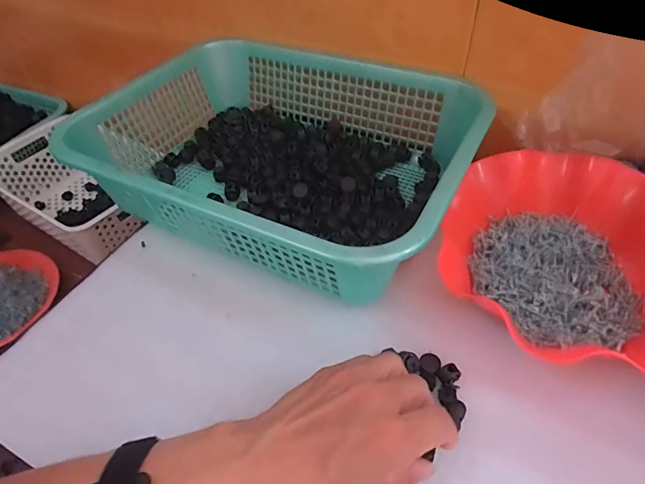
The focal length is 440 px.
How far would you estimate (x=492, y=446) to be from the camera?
1.011 feet

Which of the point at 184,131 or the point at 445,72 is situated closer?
the point at 445,72

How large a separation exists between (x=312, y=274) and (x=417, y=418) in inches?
6.22

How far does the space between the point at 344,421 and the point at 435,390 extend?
0.373 ft

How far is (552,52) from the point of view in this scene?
1.422 feet

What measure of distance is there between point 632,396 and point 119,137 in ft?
1.793

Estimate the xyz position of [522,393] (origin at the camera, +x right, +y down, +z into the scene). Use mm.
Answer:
(152, 115, 333)

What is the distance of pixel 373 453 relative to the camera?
0.769ft

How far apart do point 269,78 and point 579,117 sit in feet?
1.230

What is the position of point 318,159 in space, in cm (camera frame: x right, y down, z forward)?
(-0.5, -9.4, 50.0)

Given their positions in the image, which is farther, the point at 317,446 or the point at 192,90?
the point at 192,90

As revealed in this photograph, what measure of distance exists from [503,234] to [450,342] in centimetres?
12.1

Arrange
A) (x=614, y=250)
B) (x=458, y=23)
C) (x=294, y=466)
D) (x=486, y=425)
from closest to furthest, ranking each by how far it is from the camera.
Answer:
1. (x=294, y=466)
2. (x=486, y=425)
3. (x=614, y=250)
4. (x=458, y=23)

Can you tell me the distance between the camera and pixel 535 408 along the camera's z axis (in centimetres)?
32.5

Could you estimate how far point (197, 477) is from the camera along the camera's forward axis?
0.781 feet

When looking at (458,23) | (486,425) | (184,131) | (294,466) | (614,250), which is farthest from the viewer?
(184,131)

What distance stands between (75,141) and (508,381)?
18.37 inches

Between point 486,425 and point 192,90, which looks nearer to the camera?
point 486,425

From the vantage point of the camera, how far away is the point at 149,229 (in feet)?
1.564

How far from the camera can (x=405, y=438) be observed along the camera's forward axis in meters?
0.236

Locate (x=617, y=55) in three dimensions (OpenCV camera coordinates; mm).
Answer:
(248, -157, 369)

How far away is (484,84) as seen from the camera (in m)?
0.480

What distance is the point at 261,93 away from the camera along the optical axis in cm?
60.2
